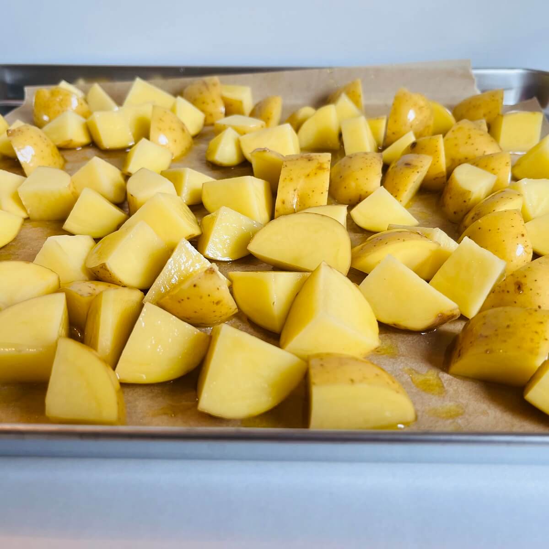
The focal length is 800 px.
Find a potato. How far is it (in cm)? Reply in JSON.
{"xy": [245, 375], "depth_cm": 30.1}
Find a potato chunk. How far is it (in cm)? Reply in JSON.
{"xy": [356, 395], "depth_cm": 28.8}
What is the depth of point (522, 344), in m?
0.30
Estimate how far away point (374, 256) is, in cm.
36.1
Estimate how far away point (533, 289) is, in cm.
32.9
